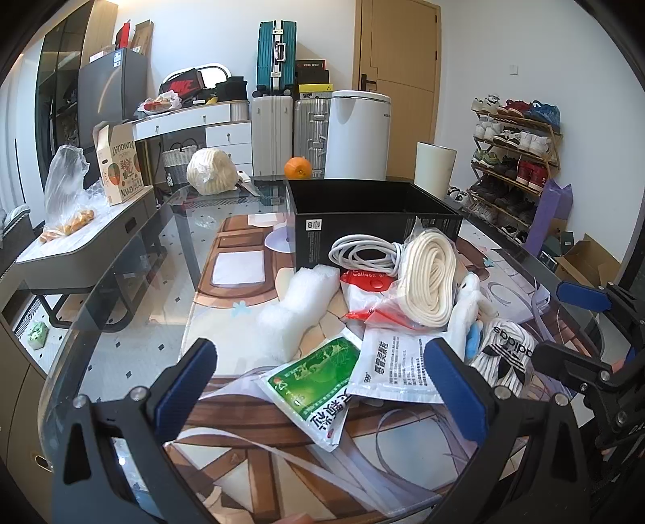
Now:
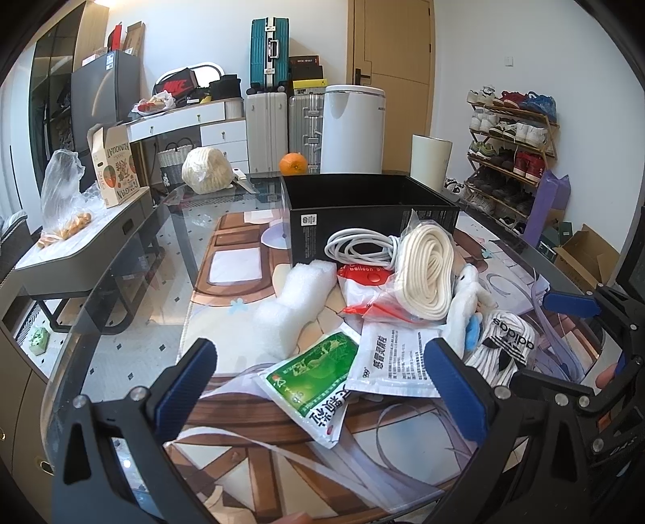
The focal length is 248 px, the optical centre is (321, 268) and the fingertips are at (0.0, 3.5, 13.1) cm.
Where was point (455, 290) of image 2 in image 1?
[456, 297]
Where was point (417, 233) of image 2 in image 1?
[420, 241]
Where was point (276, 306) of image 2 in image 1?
[279, 310]
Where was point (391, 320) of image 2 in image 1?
[393, 326]
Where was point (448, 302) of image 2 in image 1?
[449, 309]
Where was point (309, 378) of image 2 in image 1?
[311, 382]
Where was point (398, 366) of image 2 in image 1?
[399, 371]
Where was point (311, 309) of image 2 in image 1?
[313, 314]
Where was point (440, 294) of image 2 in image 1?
[442, 301]
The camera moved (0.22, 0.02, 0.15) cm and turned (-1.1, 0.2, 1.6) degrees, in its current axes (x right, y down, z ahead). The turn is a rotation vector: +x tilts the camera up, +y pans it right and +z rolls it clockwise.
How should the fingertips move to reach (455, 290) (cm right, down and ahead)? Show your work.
Match in image 1: (456, 297)
Lens distortion: too large to triangulate
Depth ~ 19.4 cm
Right of the camera ~ 11.8 cm
Down from the camera ~ 1.9 cm
From the fingertips = (right, down, depth) - fingertips = (11.8, 1.9, 19.4) - (0.0, 3.5, 13.1) = (11.8, -1.6, 6.3) cm
Between the fingers? no
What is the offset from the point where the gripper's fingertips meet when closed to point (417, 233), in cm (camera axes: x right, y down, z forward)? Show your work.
Match in image 1: (420, 241)
Lens distortion: small
Without the rotation = (420, 241) rotated by (1.1, -0.2, -1.6) degrees = (418, 233)
Disparity in x = 418 - 417 = 1 px, too small to triangulate
Depth ~ 19.5 cm
Right of the camera ~ 8.0 cm
Down from the camera ~ -2.9 cm
From the fingertips = (right, down, depth) - fingertips = (8.0, -2.9, 19.5) - (0.0, 3.5, 13.1) = (8.0, -6.4, 6.4) cm
Between the fingers? no
